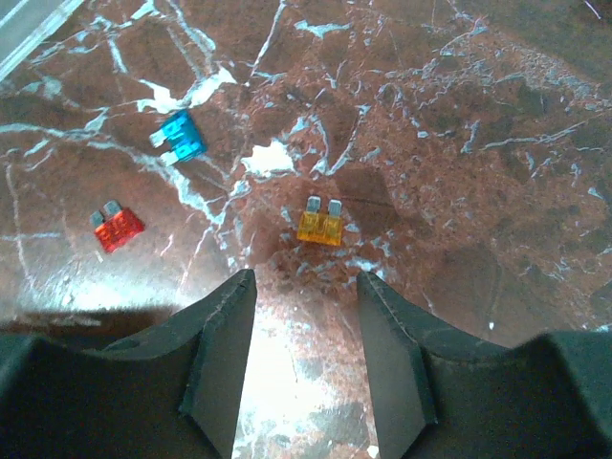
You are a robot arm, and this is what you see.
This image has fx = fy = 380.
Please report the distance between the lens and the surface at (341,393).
Roughly 17.6 cm.
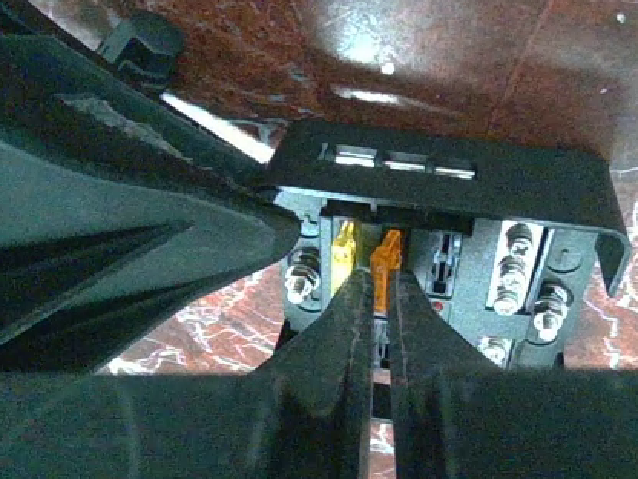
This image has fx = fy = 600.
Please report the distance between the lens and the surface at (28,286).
Roughly 10.8 cm.
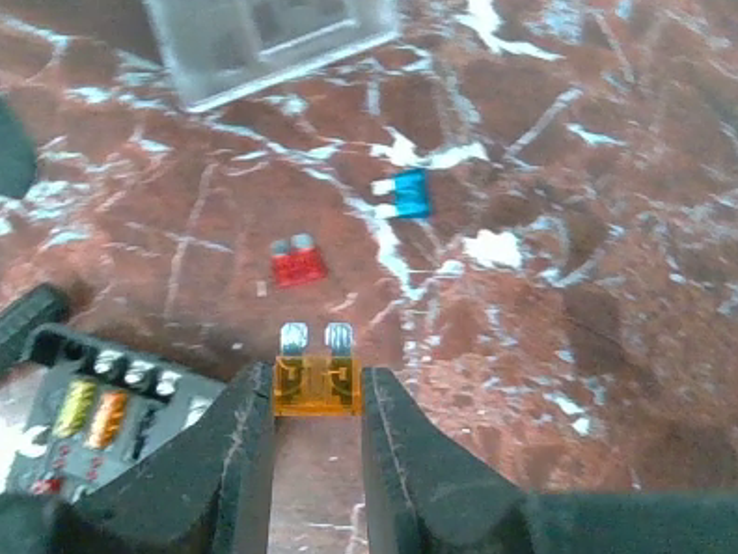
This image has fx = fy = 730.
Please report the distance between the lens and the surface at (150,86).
Roughly 29.3 cm.
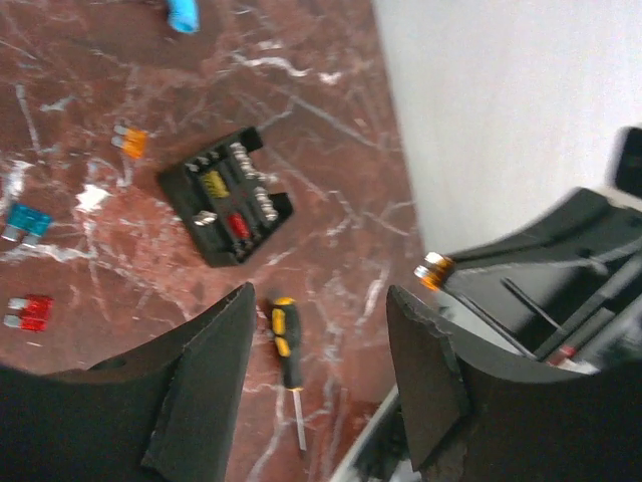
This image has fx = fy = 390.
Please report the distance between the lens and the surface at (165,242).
Roughly 27.7 cm.
